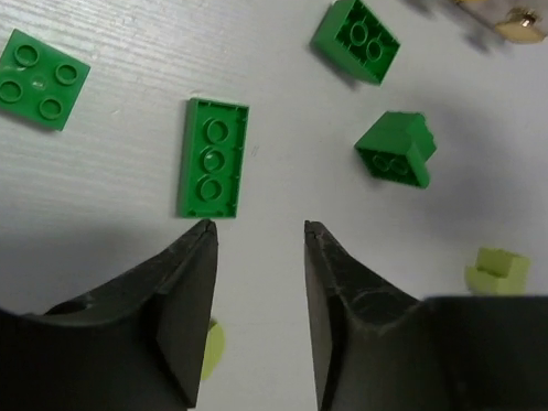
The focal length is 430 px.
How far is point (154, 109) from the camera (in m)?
0.225
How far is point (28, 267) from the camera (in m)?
0.205
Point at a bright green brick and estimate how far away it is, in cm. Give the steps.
Location: (215, 125)
Endpoints: (183, 156), (241, 162)
Size in the image = √((241 - 183)² + (162 - 156)²) = 58 px
Actual size ≈ 3.3 cm
Depth = focal length · actual size / size in the image = 430 · 3.3 / 58 = 24.5 cm
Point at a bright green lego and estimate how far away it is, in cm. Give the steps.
Location: (351, 36)
Endpoints: (326, 14), (389, 66)
Size in the image = √((389 - 326)² + (66 - 14)²) = 82 px
Actual size ≈ 5.2 cm
Depth = focal length · actual size / size in the image = 430 · 5.2 / 82 = 27.3 cm
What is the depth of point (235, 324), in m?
0.273
